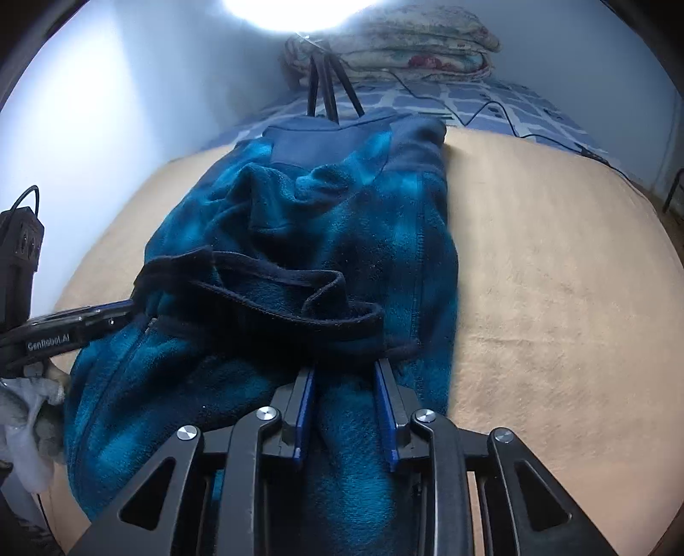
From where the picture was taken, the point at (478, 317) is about 5.5 inches away.
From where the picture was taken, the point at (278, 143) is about 11.3 inches away.
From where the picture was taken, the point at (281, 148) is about 10.8 inches away.
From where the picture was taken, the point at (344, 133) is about 11.2 inches away.
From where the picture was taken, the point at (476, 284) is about 6.0 inches away.
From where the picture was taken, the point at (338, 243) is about 6.0 inches away.
